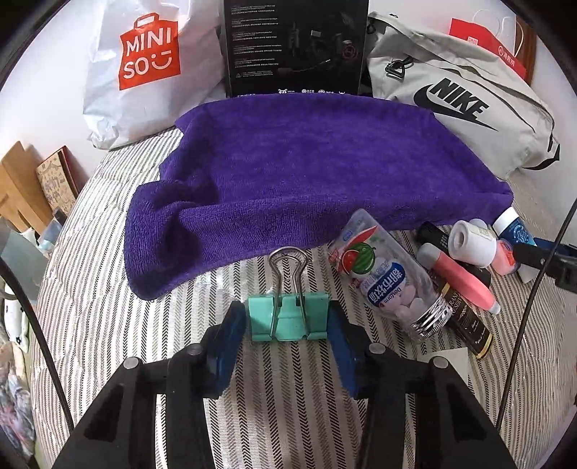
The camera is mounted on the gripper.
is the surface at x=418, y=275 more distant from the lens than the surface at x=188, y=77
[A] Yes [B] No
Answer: B
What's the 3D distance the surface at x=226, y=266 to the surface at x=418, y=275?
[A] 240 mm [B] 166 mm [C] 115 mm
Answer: C
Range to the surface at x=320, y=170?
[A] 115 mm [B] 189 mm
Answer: B
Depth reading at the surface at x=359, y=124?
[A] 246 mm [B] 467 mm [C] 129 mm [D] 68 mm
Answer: A
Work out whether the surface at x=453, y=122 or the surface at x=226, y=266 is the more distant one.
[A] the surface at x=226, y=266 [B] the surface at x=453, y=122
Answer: B
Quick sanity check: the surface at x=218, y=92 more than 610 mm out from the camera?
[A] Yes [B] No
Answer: B
